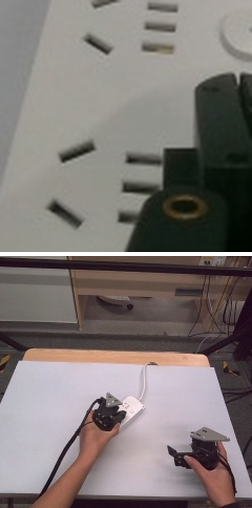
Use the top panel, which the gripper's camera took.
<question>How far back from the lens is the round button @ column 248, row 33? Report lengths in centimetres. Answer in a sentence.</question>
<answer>It's 12.7 cm away.</answer>
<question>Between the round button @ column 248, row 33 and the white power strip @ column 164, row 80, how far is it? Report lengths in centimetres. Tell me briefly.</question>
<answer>~2.4 cm</answer>
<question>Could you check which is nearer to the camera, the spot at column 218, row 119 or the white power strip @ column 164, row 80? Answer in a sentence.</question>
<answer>The spot at column 218, row 119 is the nearer one.</answer>
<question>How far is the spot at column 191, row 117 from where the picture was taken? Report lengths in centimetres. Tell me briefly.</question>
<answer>Looks like 11.9 cm.</answer>
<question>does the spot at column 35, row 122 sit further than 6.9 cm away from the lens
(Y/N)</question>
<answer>Y</answer>
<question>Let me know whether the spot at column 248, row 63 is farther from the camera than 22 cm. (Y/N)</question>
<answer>N</answer>
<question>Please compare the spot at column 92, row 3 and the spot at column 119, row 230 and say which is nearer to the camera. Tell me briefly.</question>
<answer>the spot at column 119, row 230</answer>
